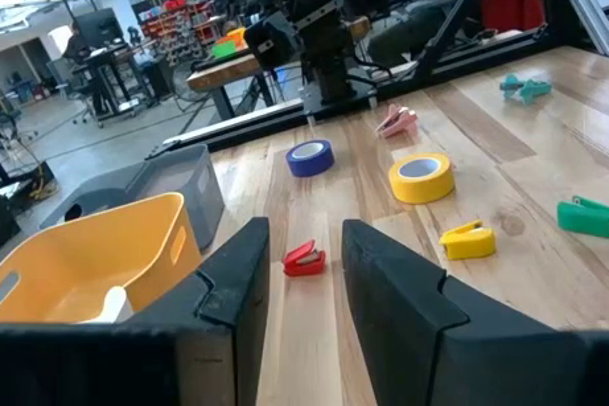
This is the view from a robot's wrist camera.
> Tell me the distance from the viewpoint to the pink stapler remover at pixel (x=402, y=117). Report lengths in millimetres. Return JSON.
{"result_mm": 596}
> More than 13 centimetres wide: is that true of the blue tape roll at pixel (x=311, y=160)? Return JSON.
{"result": false}
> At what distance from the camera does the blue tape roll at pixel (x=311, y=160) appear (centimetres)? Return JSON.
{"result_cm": 56.5}
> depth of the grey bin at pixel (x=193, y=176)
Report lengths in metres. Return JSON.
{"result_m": 0.498}
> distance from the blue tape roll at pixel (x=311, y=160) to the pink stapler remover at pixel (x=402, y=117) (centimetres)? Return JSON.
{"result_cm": 14.7}
